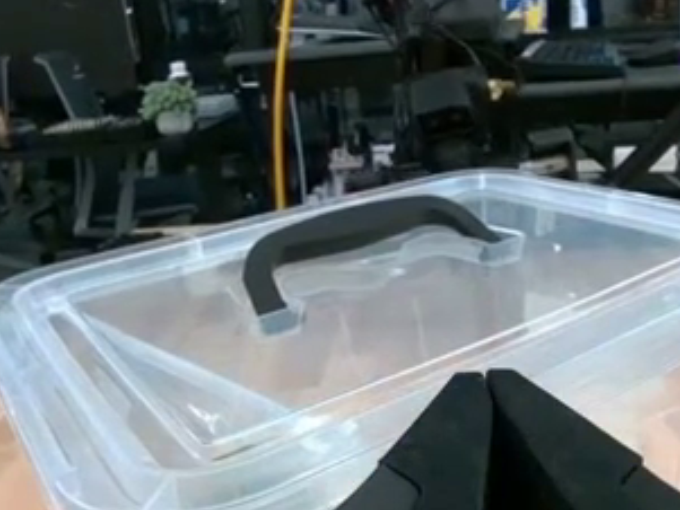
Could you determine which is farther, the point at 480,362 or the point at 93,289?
the point at 93,289

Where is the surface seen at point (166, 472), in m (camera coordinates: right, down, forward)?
(-0.034, 0.043, 0.145)

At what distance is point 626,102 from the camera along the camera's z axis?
1.03 meters

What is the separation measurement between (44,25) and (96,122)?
5.177 ft

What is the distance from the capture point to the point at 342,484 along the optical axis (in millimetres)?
149

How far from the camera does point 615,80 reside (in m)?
1.04

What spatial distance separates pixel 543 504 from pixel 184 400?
0.14m

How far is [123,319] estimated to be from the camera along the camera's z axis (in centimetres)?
25.5

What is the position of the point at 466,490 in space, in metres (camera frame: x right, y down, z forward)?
(0.012, 0.022, 0.066)

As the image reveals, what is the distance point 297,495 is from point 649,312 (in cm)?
11.4

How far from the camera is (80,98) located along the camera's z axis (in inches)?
113.02

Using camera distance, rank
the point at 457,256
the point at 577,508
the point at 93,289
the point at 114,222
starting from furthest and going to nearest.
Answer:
the point at 114,222, the point at 457,256, the point at 93,289, the point at 577,508

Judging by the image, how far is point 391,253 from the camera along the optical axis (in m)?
0.29

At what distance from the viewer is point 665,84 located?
3.349 feet

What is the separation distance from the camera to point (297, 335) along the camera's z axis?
0.25m

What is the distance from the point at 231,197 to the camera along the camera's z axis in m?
2.66

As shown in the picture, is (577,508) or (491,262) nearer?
(577,508)

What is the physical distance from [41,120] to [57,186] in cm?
86.7

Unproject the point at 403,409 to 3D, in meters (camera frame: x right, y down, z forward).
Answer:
(0.014, 0.034, 0.160)

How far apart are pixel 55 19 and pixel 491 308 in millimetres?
3666

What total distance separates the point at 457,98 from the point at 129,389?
40.3cm

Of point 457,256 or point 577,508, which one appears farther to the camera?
point 457,256

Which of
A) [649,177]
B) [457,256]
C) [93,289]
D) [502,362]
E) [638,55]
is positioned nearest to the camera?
[502,362]
